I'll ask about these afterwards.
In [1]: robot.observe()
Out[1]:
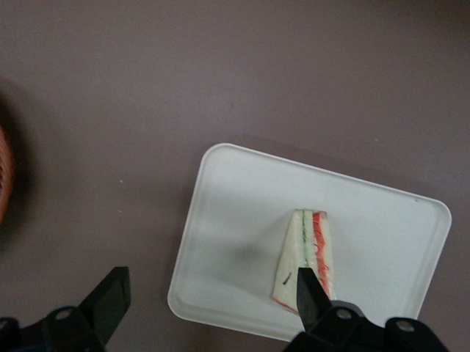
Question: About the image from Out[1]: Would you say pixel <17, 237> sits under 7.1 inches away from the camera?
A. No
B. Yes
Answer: A.

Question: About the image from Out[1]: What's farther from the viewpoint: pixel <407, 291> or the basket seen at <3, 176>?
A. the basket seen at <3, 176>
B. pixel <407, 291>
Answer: B.

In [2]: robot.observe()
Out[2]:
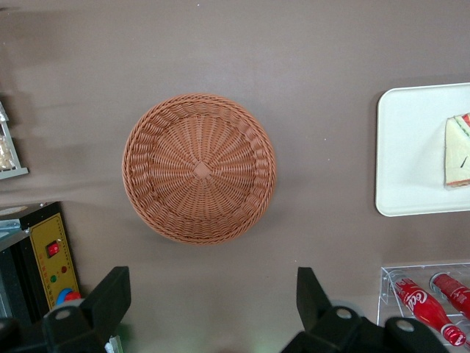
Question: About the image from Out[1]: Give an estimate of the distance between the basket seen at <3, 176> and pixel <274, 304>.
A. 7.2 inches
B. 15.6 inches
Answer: B.

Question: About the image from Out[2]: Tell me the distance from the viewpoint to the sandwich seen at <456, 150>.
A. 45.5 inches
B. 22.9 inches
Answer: B.

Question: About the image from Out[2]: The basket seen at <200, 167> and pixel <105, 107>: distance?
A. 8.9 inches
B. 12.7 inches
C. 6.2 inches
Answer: A.

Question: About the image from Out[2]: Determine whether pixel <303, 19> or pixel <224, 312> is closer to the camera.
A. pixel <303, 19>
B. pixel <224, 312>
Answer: A.

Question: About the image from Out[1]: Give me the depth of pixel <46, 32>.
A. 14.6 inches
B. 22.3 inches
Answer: A.

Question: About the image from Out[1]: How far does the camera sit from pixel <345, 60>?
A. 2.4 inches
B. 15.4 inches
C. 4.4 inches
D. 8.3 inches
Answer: B.

